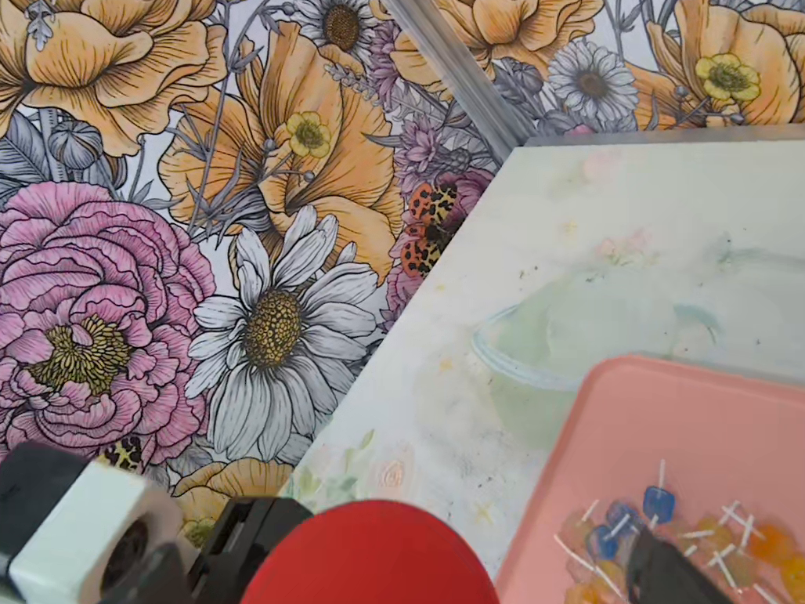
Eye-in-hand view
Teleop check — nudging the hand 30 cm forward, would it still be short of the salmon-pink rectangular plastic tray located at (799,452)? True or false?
False
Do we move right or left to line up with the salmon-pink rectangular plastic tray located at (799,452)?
Pretty sure it's right.
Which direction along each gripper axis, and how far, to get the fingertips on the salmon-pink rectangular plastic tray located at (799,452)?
It's 25.5 cm to the right, 17.2 cm down and 19.9 cm forward.
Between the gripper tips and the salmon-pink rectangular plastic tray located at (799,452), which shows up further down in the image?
In the image, the gripper tips appear further down.
